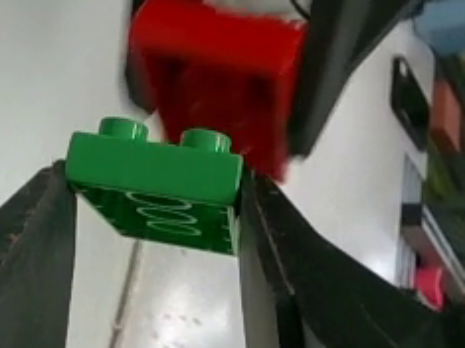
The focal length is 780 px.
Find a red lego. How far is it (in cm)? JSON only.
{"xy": [216, 70], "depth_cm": 15.8}
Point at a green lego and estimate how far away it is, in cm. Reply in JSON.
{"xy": [159, 190], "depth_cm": 14.1}
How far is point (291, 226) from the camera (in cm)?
11.2
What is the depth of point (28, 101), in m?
0.384
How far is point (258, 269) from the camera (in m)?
0.109
